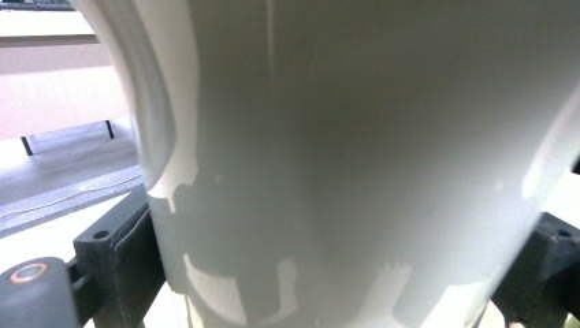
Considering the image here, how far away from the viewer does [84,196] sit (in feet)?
4.553

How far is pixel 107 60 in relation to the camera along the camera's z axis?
125.0cm

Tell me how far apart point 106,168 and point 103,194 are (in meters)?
0.254

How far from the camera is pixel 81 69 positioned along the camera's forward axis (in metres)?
1.210

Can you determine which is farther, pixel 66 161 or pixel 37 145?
pixel 37 145

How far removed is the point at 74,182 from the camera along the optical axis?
1.475 m

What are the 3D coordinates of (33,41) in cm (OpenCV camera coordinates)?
(-95.1, -45.5, 109.3)

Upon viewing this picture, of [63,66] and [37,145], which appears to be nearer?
[63,66]

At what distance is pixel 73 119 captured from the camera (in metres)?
1.281

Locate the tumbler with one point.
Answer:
(356,164)

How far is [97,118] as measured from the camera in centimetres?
133.9

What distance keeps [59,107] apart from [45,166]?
565mm

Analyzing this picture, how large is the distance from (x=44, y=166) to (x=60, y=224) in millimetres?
1726

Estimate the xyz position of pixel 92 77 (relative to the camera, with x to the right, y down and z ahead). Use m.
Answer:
(-0.837, -0.369, 1.247)

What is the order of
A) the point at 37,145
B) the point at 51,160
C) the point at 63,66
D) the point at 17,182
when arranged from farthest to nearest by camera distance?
the point at 37,145 → the point at 51,160 → the point at 17,182 → the point at 63,66

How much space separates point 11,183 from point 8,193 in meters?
0.096

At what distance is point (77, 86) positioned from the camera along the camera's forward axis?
1230 millimetres

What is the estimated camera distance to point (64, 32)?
113.4 centimetres
